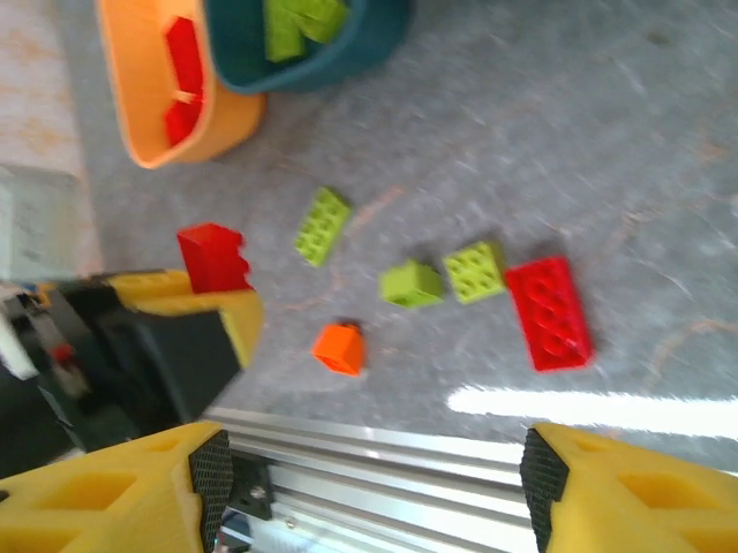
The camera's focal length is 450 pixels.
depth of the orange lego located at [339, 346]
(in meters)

About 0.364 meters.

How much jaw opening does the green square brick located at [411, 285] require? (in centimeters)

About 4.3 centimeters.

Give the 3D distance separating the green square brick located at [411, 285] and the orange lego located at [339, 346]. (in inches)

About 3.7 inches.

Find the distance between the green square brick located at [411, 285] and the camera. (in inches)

About 12.0 inches.

